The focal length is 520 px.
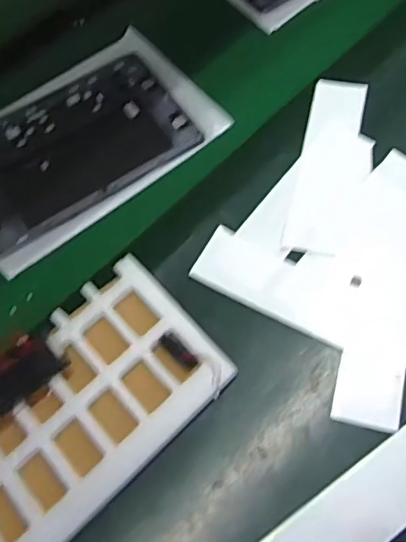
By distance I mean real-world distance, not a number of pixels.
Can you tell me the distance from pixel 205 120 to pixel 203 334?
0.253 m

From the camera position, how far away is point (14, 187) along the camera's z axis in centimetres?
58.7

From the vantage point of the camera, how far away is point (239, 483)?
0.443 m

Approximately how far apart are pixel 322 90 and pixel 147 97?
8.18 inches

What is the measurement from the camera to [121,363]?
1.510 ft

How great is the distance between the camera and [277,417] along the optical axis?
0.452 metres

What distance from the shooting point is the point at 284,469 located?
0.438m

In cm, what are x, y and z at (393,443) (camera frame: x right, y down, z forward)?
(16.2, 14.5, 43.4)

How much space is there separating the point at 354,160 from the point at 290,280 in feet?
0.517

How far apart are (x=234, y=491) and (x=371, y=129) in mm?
390

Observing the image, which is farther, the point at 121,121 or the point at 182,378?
the point at 121,121

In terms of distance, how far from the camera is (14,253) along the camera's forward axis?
55.4 cm

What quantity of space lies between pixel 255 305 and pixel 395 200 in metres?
0.184

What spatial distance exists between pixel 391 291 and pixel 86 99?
414 millimetres

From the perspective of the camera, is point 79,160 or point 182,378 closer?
point 182,378

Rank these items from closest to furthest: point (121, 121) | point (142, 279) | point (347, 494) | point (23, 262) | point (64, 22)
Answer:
1. point (347, 494)
2. point (142, 279)
3. point (23, 262)
4. point (121, 121)
5. point (64, 22)

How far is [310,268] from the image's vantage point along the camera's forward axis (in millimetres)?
502

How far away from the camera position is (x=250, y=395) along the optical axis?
0.459m

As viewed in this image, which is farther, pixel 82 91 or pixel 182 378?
pixel 82 91

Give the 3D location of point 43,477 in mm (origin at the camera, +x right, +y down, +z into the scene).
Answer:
(-123, 161, 440)

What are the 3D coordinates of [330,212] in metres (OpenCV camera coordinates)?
(0.133, -0.062, 0.523)

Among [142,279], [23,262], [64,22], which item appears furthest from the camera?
[64,22]

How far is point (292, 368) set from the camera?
463mm
